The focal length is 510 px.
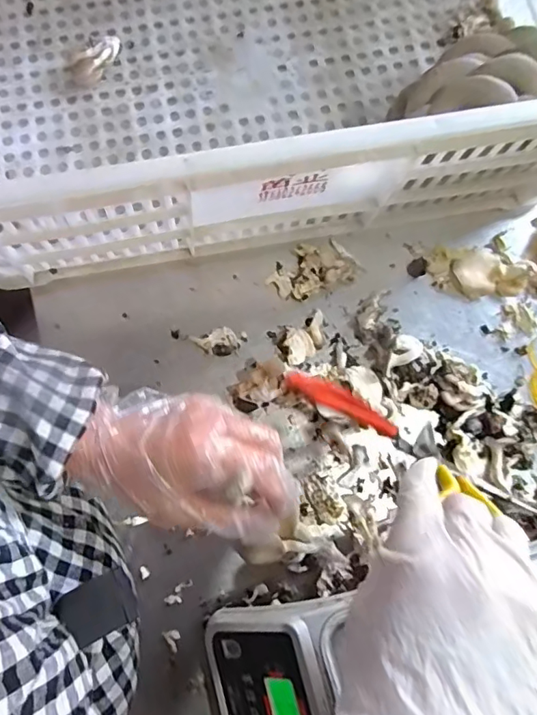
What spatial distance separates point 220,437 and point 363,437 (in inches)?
8.41

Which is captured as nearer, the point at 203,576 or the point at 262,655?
the point at 262,655

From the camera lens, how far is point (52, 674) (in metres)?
0.216

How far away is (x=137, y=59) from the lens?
523 millimetres

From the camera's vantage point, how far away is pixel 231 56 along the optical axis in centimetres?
53.3

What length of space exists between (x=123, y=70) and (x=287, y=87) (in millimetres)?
178

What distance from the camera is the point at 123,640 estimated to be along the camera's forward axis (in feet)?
1.135

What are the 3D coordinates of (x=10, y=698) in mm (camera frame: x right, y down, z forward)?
(-96, 124, 183)

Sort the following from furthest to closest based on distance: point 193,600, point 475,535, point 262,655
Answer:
point 193,600 > point 262,655 > point 475,535

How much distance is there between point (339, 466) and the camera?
1.594 ft

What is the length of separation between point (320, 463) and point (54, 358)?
261 mm

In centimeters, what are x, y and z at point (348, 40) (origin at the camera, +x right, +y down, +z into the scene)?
(8.3, -35.2, 55.8)

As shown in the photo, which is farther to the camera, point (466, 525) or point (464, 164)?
point (464, 164)

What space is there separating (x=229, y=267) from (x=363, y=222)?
0.462 feet

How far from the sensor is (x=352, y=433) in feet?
1.620

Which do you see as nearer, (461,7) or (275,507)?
(275,507)

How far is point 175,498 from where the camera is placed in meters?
0.312

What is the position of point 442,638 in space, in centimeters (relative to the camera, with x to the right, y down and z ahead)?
(6.6, 11.0, 22.0)

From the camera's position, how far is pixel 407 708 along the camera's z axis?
0.690 feet

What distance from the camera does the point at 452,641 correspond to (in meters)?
0.219

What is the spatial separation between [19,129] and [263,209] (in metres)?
0.284

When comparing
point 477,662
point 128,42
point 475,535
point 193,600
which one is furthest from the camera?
point 128,42

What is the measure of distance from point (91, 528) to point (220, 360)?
19.6 cm
